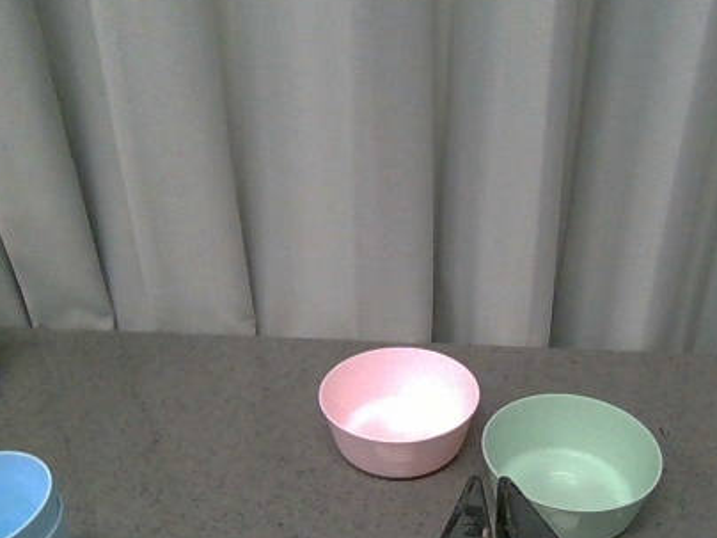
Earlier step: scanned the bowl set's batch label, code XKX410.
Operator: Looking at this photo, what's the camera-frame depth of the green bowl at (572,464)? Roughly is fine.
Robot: 20 in.
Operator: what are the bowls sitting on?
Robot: They're on a flat grey-brown surface with a speckled look.
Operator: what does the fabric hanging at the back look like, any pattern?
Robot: It's plain light grey with vertical folds and no printed pattern.
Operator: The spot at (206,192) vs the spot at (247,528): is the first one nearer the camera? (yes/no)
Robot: No.
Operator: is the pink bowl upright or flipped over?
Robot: upright, open side up
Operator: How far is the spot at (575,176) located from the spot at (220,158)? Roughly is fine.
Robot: 12 in.
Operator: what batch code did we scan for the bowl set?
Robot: XKX410
